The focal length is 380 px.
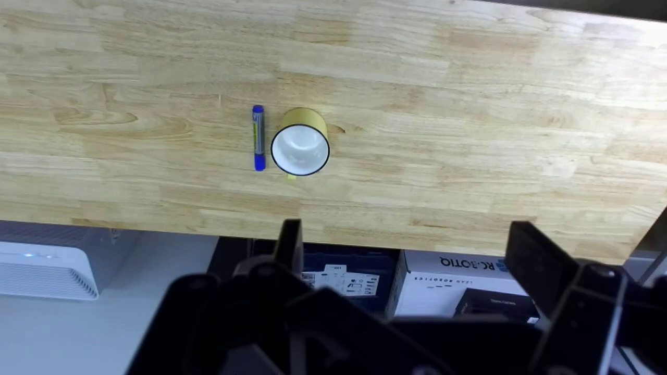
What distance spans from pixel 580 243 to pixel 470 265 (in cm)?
34.4

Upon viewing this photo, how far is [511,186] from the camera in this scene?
77.1 centimetres

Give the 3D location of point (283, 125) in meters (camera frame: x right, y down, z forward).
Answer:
(-0.085, -0.104, 0.619)

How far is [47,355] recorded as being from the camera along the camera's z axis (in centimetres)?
111.8

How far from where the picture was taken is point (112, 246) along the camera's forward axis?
4.111 feet

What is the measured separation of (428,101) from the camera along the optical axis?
669 millimetres

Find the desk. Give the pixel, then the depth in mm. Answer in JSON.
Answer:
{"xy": [484, 130], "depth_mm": 702}

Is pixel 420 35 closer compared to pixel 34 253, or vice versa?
pixel 420 35

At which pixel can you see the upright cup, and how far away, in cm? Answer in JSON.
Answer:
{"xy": [300, 151], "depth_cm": 65.0}

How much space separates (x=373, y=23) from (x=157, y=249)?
1.206 metres

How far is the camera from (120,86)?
0.648m

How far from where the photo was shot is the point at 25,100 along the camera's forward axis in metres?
0.660

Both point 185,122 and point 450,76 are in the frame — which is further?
point 185,122

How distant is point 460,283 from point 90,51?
105.8 centimetres

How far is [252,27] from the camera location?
1.964ft

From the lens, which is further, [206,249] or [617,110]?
[206,249]

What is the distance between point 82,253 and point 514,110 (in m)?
1.179

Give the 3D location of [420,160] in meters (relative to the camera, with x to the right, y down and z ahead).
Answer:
(0.163, -0.055, 0.735)

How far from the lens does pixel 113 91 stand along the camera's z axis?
0.654 meters
